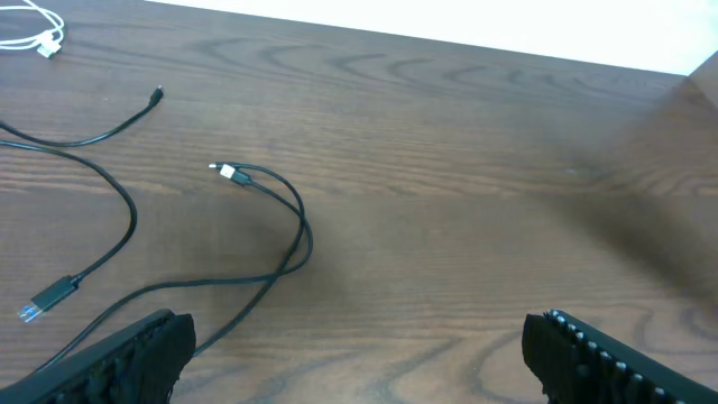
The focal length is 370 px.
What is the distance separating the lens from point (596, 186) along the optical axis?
0.568 metres

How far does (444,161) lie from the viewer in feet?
1.688

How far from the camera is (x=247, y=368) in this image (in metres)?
0.318

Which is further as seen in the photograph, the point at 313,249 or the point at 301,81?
the point at 301,81

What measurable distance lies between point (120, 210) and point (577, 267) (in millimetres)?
539

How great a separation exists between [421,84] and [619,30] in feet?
1.560

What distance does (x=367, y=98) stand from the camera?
54.7 centimetres

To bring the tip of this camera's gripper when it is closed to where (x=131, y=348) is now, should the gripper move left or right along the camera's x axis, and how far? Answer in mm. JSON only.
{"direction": "left", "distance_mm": 47}

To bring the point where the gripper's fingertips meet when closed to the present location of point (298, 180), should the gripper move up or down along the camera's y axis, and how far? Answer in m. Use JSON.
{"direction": "up", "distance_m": 0.060}

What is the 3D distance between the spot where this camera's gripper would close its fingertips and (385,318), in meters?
0.291

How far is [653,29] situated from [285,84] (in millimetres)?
770

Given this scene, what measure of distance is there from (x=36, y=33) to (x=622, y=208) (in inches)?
33.33

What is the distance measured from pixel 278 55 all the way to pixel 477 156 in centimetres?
33.4

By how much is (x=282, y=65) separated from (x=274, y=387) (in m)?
0.429

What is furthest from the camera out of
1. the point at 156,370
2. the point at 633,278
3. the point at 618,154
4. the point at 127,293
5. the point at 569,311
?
the point at 618,154

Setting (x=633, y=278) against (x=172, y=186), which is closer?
(x=172, y=186)

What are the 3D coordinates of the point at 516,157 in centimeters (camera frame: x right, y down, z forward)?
(23.7, -6.9, 55.7)

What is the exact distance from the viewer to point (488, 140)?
0.562 m

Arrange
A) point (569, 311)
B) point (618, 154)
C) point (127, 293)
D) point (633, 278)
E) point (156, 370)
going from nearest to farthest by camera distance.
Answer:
1. point (156, 370)
2. point (127, 293)
3. point (569, 311)
4. point (633, 278)
5. point (618, 154)

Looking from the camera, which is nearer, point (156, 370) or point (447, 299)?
point (156, 370)

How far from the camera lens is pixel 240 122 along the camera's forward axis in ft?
1.516

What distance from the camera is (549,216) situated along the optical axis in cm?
50.8

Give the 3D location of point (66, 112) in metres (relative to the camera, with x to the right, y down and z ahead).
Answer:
(-0.334, -0.101, 0.408)

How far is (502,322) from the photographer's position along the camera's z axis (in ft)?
1.319

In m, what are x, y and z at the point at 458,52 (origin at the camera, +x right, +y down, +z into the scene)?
(0.179, -0.280, 0.677)

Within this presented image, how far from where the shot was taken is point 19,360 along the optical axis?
11.12 inches

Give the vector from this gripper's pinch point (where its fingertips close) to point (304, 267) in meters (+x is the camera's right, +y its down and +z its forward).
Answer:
(-0.059, 0.034, 0.285)
